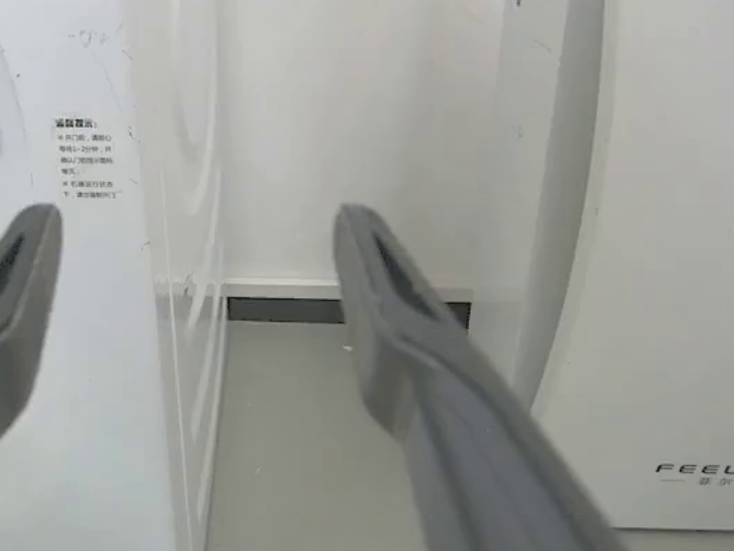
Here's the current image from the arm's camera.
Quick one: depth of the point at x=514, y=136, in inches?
26.2
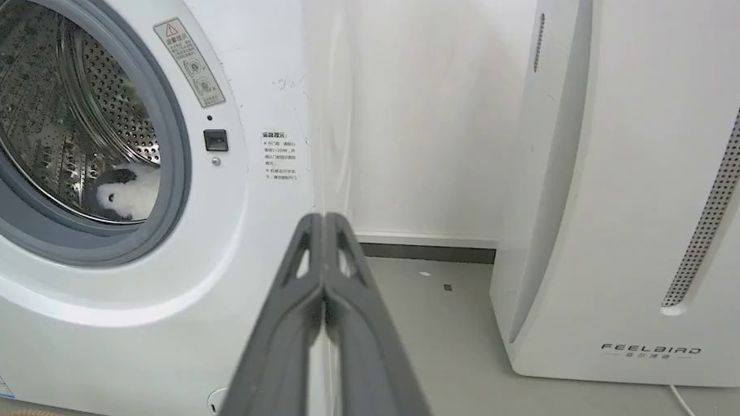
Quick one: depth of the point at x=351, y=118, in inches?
33.3
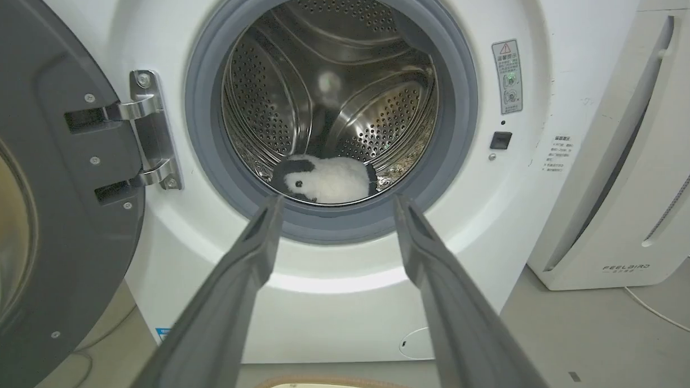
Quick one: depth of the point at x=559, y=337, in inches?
25.5
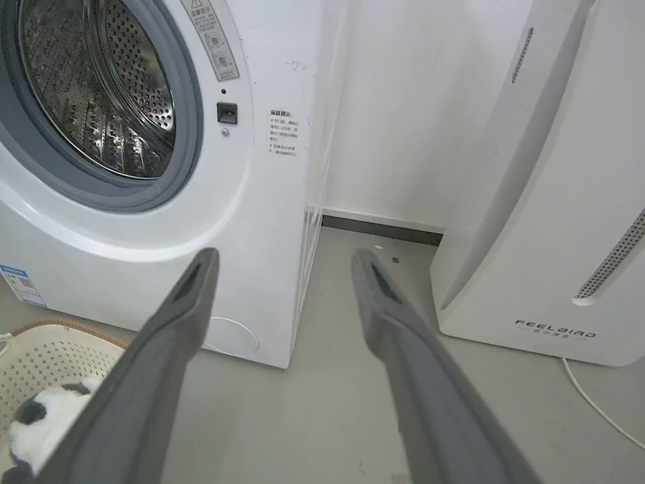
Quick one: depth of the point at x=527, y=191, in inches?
20.8
